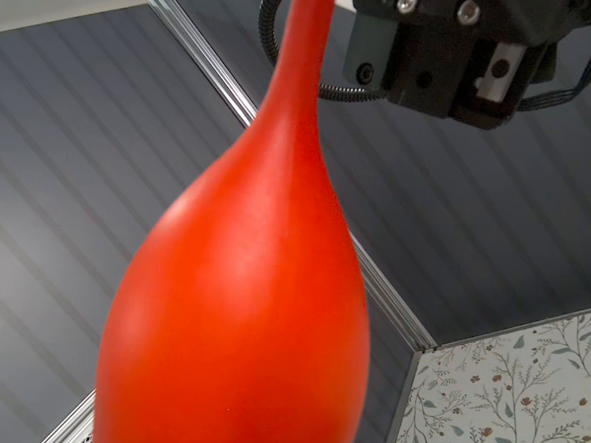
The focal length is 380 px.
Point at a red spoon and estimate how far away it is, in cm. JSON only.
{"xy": [236, 373], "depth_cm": 7.7}
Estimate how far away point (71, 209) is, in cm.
55.0
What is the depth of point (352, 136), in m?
0.75
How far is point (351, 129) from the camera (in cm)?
74.2
